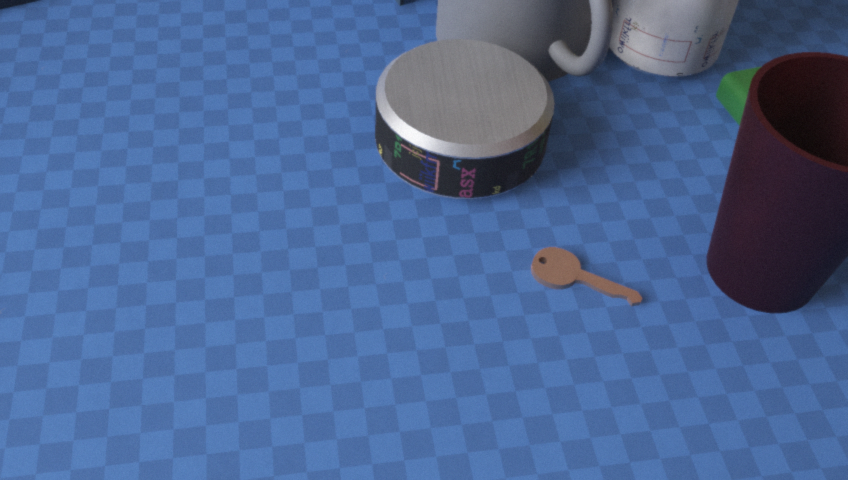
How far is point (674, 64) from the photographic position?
1.616ft

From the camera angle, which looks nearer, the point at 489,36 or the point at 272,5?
the point at 489,36

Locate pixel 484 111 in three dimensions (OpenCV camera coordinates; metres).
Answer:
(0.028, -0.059, 0.427)

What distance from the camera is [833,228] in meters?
0.350

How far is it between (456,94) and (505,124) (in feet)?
0.097

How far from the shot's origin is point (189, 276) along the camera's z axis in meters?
0.399

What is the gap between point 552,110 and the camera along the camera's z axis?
43.5cm

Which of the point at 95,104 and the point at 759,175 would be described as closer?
the point at 759,175

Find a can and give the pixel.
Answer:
(462, 118)

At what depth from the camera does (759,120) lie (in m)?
0.340

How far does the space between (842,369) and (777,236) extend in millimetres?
69

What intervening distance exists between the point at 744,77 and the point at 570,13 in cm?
9.8

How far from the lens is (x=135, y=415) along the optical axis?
0.353m

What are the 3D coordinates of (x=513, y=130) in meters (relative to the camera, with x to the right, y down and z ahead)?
(0.041, -0.050, 0.419)

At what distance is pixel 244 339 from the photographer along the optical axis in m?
0.379

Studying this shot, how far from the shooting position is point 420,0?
542 millimetres

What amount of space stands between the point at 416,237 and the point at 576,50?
15.1 centimetres

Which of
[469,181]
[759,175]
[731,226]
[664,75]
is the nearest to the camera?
[759,175]
